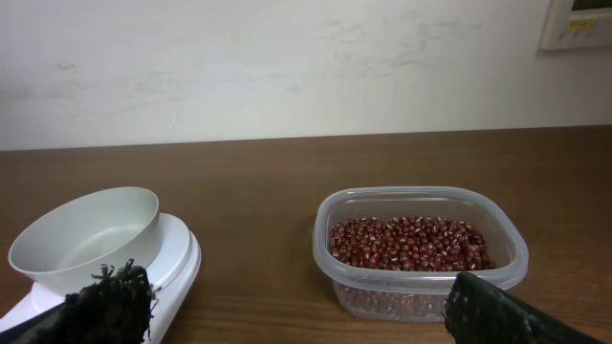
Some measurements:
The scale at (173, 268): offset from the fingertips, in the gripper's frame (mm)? 124 mm to the left, 133 mm down, 155 mm forward
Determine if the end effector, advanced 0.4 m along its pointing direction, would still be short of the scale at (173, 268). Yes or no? No
